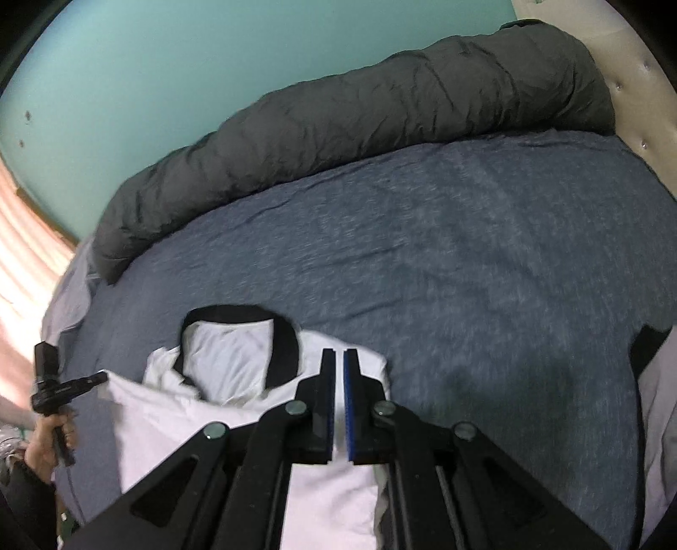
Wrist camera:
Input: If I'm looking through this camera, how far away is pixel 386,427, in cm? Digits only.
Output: 7.4
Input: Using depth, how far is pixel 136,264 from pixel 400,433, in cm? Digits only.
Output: 99.1
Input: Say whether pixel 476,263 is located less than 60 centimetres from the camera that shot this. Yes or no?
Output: Yes.
